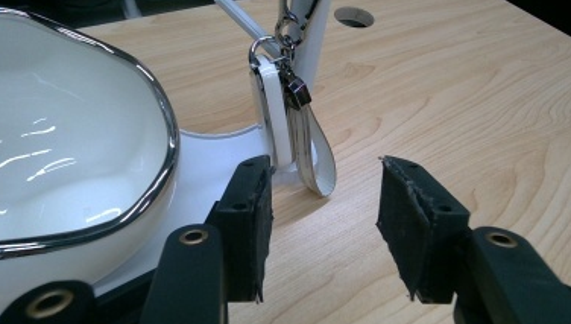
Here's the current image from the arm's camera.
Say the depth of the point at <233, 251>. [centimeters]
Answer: 8 centimeters
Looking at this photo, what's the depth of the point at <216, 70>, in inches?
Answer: 12 inches
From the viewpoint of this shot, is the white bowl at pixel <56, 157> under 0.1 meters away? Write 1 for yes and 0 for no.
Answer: 0
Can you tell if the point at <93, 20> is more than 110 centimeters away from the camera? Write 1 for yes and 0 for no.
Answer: 1
